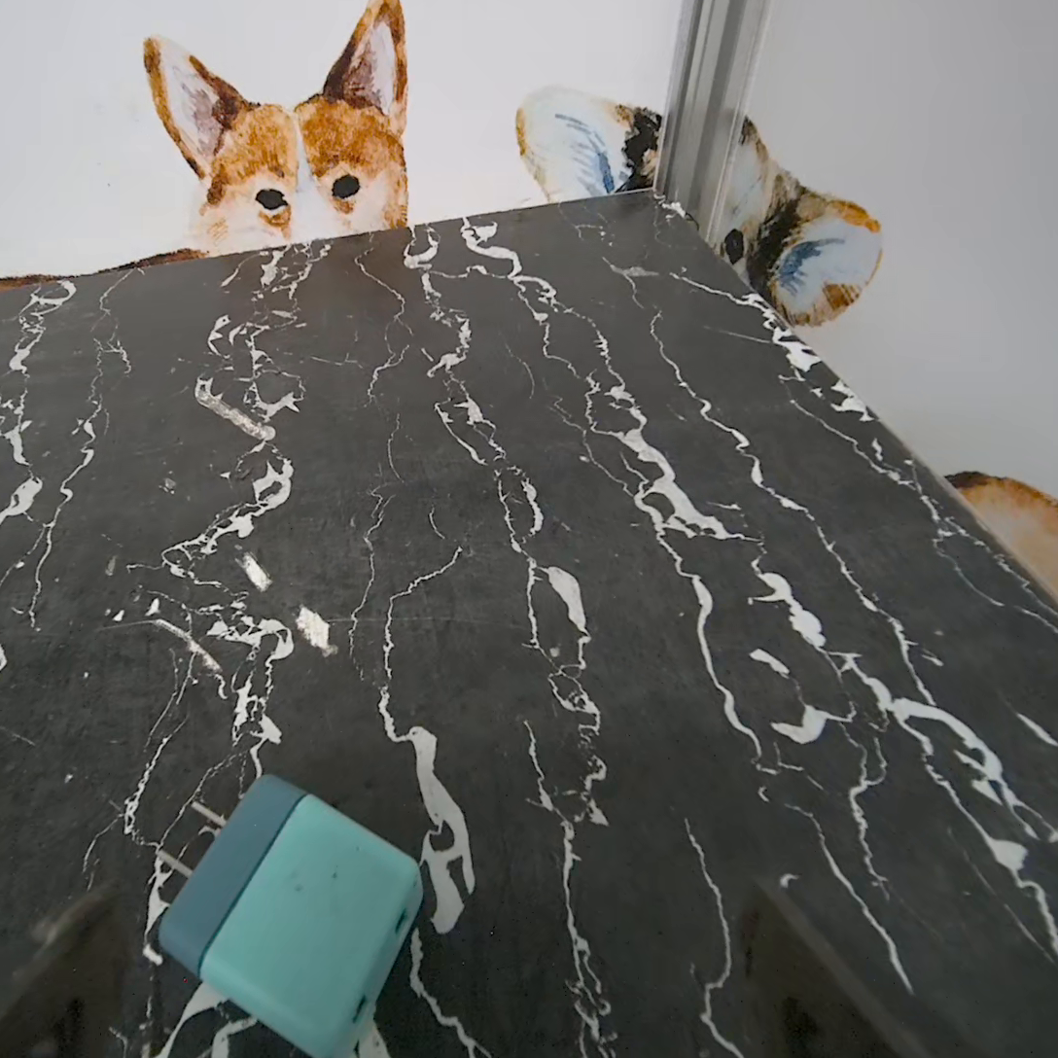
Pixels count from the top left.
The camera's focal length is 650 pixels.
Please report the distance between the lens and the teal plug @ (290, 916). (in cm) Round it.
15 centimeters from the camera.
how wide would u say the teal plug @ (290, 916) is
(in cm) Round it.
Something like 5 centimeters.
